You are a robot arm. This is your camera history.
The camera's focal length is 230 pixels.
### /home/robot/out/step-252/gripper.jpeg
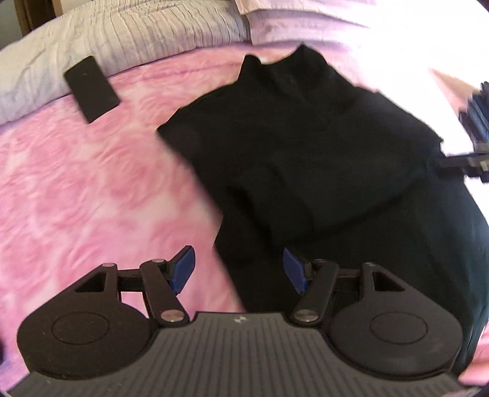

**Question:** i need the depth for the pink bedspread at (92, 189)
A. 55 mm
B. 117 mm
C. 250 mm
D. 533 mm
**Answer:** C. 250 mm

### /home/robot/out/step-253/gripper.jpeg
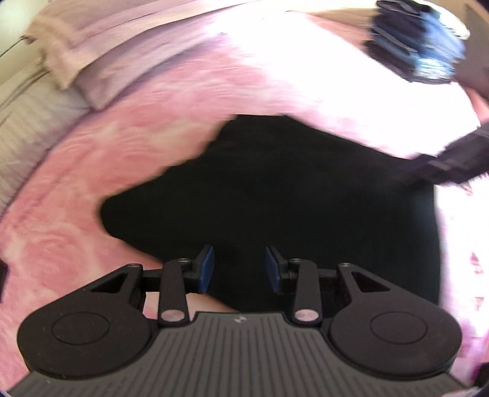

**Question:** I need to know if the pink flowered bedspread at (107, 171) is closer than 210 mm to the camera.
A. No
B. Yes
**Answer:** A. No

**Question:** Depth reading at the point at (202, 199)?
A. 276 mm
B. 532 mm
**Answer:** A. 276 mm

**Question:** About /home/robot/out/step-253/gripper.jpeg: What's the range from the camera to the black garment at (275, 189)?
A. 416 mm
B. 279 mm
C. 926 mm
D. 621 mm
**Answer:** B. 279 mm

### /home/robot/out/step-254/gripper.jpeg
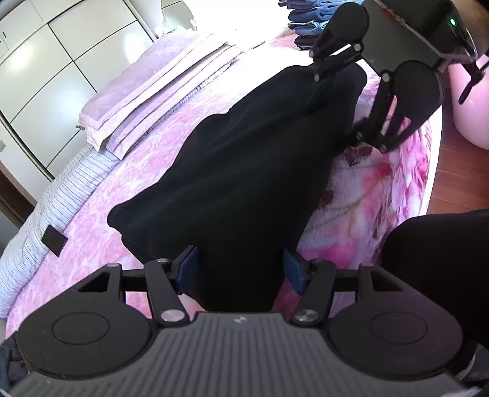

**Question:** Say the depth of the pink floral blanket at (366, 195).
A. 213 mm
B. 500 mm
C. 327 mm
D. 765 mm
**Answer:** A. 213 mm

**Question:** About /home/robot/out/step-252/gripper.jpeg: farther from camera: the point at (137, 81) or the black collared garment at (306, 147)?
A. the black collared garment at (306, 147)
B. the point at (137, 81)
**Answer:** B. the point at (137, 81)

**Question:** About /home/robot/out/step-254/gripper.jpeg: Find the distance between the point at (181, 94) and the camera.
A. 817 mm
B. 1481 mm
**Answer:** A. 817 mm

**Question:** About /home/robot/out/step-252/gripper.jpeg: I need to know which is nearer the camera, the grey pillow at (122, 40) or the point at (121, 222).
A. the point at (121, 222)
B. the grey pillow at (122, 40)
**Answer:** A. the point at (121, 222)

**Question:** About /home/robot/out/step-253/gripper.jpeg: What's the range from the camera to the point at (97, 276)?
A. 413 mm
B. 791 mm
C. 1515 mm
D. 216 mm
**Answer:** D. 216 mm

